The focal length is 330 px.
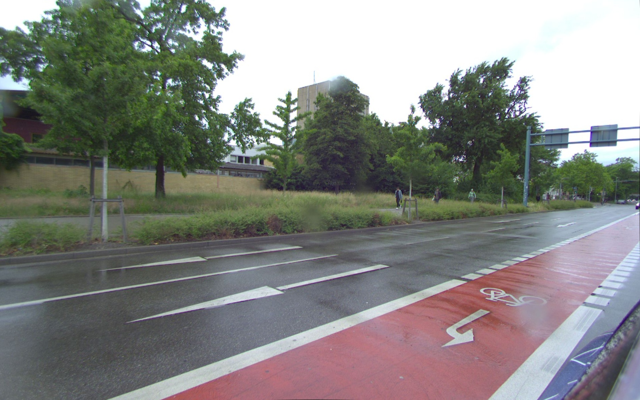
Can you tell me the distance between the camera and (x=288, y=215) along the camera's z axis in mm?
11714

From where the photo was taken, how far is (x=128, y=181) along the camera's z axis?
26.2 metres

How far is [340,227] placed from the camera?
13123 millimetres

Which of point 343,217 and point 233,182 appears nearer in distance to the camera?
point 343,217

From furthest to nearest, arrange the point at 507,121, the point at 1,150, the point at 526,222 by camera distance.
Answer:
the point at 507,121 → the point at 1,150 → the point at 526,222

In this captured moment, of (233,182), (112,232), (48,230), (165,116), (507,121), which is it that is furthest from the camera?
(507,121)

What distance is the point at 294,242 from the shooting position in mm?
11294

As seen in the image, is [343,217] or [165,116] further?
[165,116]

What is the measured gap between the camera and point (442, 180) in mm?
37224

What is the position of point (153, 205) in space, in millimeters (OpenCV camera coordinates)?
(-7430, 401, 15120)

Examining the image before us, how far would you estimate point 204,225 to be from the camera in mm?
9493

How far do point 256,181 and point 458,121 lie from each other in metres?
27.4

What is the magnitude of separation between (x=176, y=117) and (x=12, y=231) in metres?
7.34

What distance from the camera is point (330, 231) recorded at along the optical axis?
12304mm

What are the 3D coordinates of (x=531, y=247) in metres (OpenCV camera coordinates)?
(6.49, 1.47, 9.95)

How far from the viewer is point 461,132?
42646mm

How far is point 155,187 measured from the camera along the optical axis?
2038cm

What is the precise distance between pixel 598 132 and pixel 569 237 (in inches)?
878

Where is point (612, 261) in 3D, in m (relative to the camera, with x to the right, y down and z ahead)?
(7.11, 1.51, 7.93)

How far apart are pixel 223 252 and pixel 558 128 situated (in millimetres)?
33608

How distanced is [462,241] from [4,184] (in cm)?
2655

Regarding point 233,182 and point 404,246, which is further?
point 233,182

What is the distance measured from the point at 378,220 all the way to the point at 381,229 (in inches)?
22.2
